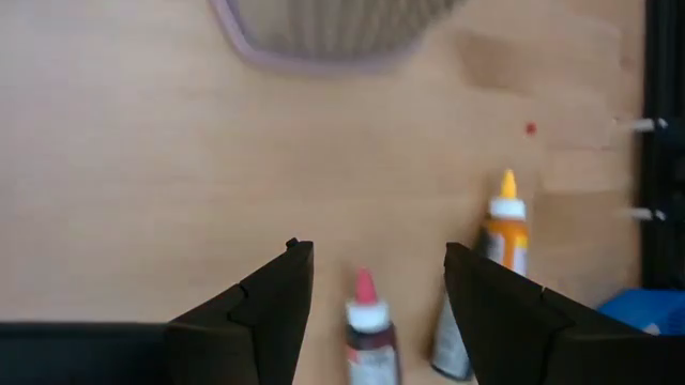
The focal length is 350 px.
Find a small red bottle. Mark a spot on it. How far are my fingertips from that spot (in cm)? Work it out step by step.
Where the fingertips would meet: pixel (377, 256), depth ≈ 11.0 cm
Small red bottle: pixel (371, 338), depth ≈ 23.2 cm
Forward = object depth - fingertip depth = 23.2 - 11.0 = 12.2 cm
Right of the fingertips ≈ 0.8 cm
Down from the fingertips ≈ 7.7 cm
Straight-line distance = sqrt(forward^2 + right^2 + down^2) = sqrt(12.2^2 + 0.8^2 + 7.7^2) = 14.4 cm
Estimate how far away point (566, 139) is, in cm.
36.3
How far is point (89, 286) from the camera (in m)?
0.186
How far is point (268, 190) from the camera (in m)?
0.227
